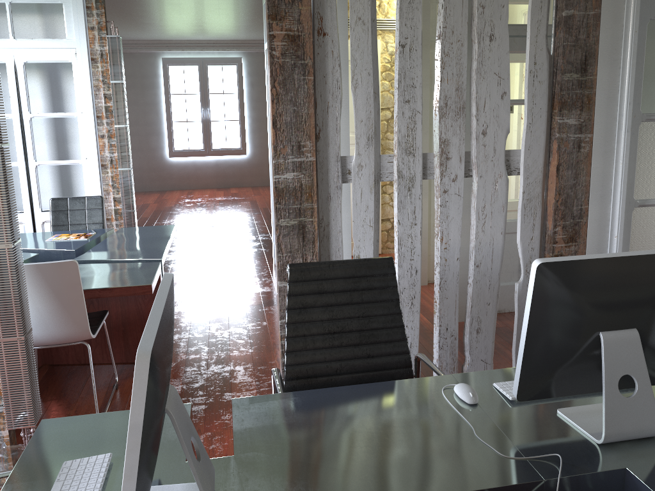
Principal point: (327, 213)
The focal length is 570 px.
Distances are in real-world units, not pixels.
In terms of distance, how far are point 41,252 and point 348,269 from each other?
9.29 feet

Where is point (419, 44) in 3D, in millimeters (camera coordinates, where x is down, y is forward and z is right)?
(-720, 2405, 393)

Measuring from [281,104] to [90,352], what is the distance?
1.68m

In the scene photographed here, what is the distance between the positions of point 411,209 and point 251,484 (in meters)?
1.48

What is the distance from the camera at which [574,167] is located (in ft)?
8.50

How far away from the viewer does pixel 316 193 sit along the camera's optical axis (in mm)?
2391

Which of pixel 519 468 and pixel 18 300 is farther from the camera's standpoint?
pixel 18 300

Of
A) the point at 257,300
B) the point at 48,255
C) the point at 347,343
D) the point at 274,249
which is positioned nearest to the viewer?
the point at 347,343

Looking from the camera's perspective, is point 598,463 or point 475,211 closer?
point 598,463

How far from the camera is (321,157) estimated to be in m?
2.41

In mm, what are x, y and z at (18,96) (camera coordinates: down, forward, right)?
(-1047, 5039, -2752)

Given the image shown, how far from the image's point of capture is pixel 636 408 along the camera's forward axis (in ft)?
4.76

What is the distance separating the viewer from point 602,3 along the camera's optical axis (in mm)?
2475

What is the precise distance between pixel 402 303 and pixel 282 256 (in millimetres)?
616

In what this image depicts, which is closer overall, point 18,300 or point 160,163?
point 18,300

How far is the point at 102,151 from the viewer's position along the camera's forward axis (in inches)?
206

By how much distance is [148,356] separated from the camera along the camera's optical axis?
0.92 meters

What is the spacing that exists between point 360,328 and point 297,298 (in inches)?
10.5

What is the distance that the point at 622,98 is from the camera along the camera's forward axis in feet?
8.41

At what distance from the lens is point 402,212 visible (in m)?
2.52

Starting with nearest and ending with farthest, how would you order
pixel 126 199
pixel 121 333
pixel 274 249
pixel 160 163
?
pixel 121 333 → pixel 126 199 → pixel 274 249 → pixel 160 163

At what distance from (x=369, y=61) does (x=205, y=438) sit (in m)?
1.98

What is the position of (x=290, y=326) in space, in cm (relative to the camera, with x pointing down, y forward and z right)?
(42, 213, -14)
